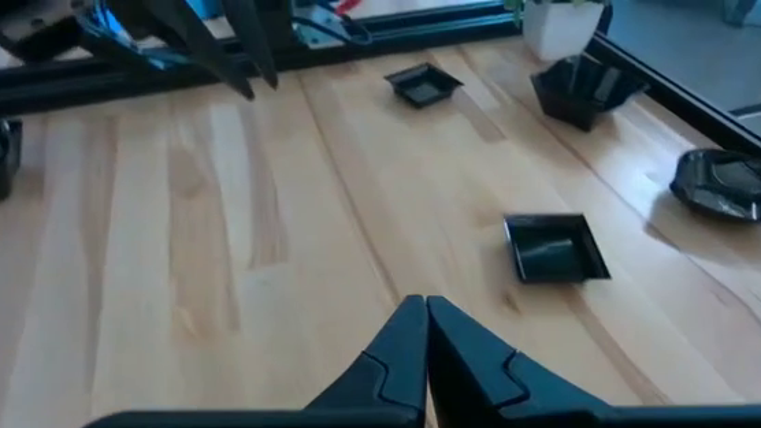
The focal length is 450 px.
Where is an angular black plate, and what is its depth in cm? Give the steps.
Pixel: (583, 88)
Endpoints: (547, 113), (610, 67)
Size in pixels = √((610 - 547)² + (113 - 67)²) = 78 px
Actual size ≈ 7.9 cm
Distance = focal length × actual size / size in pixels = 450 × 7.9 / 78 = 45.6 cm
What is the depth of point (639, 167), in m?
0.40
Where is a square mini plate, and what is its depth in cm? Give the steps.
Pixel: (556, 255)
Endpoints: (512, 248), (597, 248)
Size in pixels = 597 - 512 = 85 px
Actual size ≈ 5.9 cm
Distance = focal length × actual size / size in pixels = 450 × 5.9 / 85 = 31.2 cm
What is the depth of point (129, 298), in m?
0.30
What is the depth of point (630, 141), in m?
0.42
